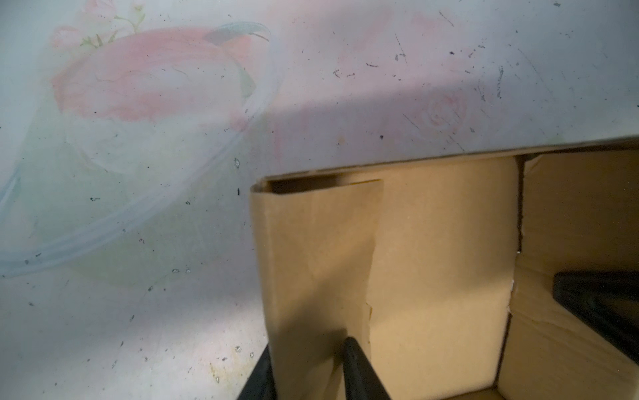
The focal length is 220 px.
1. how far is the box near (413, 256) off the gripper line vertically in the hand cam
up: 0.3 inches
2. How far across, left or right, is the box from the jaws?
right: 2.5 inches
3. Is the gripper going to be short of the box even after moving 4.2 inches in the direction it points?
nope
